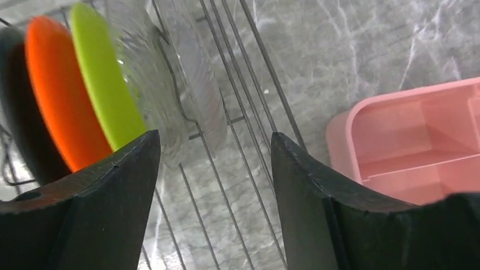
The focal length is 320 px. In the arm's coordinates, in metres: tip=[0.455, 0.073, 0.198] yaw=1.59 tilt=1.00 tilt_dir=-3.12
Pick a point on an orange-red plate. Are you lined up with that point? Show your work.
Orange-red plate: pixel (58, 85)
Where the gripper would land if lowered straight down: (223, 138)
Gap right in the picture ≈ -0.098 m
Gap up in the picture ≈ 0.033 m
Picture right, in the arm's axes = (cos(yaw), sin(yaw)) = (cos(1.59), sin(1.59)) = (-0.019, 1.000)
Picture up, in the arm's axes = (-sin(yaw), cos(yaw)) = (-1.000, -0.019)
Move = gap right × picture right + gap up × picture up = -0.098 × (-0.019, 1.000) + 0.033 × (-1.000, -0.019) = (-0.031, -0.099) m
Target = tip + move = (0.455, 0.073) + (-0.031, -0.099) = (0.424, -0.026) m
Distance to move = √((-0.031)² + (-0.099)²) = 0.104 m
Lined up (within 0.02 m)? 0.104 ≥ 0.02, so no
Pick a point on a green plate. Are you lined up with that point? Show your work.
Green plate: pixel (122, 121)
Where the gripper would land if lowered straight down: (223, 138)
Gap right in the picture ≈ -0.060 m
Gap up in the picture ≈ 0.010 m
Picture right, in the arm's axes = (cos(yaw), sin(yaw)) = (cos(1.59), sin(1.59)) = (-0.019, 1.000)
Picture up, in the arm's axes = (-sin(yaw), cos(yaw)) = (-1.000, -0.019)
Move = gap right × picture right + gap up × picture up = -0.060 × (-0.019, 1.000) + 0.010 × (-1.000, -0.019) = (-0.009, -0.060) m
Target = tip + move = (0.455, 0.073) + (-0.009, -0.060) = (0.446, 0.013) m
Distance to move = √((-0.009)² + (-0.060)²) = 0.061 m
Lined up (within 0.02 m)? 0.061 ≥ 0.02, so no
